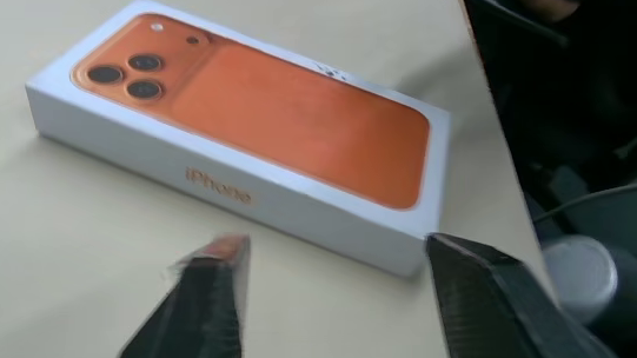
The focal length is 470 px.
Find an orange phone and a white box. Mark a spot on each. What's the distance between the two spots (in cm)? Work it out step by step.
Orange phone: at (294, 118), depth: about 21.4 cm
White box: at (350, 221), depth: about 18.9 cm
Difference across the image: about 5.2 cm
Depth difference = 21.4 - 18.9 = 2.5 cm
Straight-line distance = sqrt(difference across the image^2 + depth difference^2) = sqrt(5.2^2 + 2.5^2) = 5.8 cm
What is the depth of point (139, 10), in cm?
24.3
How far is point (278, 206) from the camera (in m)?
0.196
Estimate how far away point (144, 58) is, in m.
0.218
